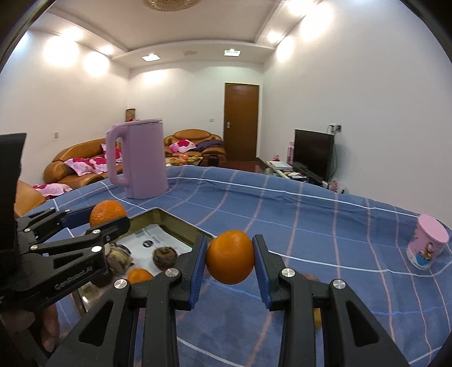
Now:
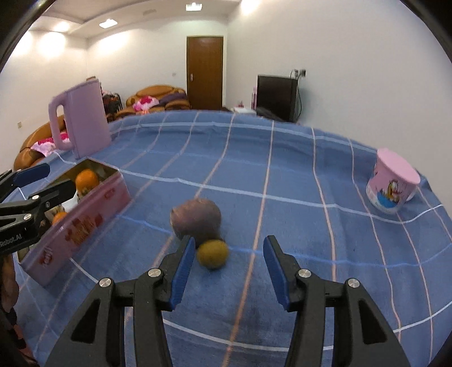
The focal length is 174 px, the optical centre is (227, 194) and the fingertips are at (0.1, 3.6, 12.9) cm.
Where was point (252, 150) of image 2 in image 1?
[319, 220]
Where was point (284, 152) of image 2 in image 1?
[343, 222]
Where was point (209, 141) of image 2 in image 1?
[281, 209]
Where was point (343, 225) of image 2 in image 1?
[394, 285]
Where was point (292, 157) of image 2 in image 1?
[350, 227]
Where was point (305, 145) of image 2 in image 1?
[361, 215]
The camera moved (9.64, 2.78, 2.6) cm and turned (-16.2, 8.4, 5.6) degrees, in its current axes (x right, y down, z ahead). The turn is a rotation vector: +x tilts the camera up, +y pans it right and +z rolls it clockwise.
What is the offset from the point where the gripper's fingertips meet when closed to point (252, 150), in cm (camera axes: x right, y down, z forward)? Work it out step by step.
Same point in image 1: (319, 220)
Lens distortion: too large to triangulate
Estimated depth ~ 33.0 cm
Right of the camera ~ 4.9 cm
Down from the camera ~ -8.6 cm
Offset = (right, down, depth) - fingertips = (4.9, -8.6, 33.0) - (0.1, 3.6, 12.9) = (4.8, -12.2, 20.1) cm
Between the fingers? no
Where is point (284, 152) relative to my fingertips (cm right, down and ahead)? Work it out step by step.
Same point in image 1: (343, 222)
Lens distortion: too large to triangulate
Estimated depth ~ 31.6 cm
Right of the camera ~ 11.0 cm
Down from the camera ~ -8.0 cm
Offset = (right, down, depth) - fingertips = (11.0, -8.0, 31.6) - (0.1, 3.6, 12.9) = (10.9, -11.6, 18.7) cm
Between the fingers? no
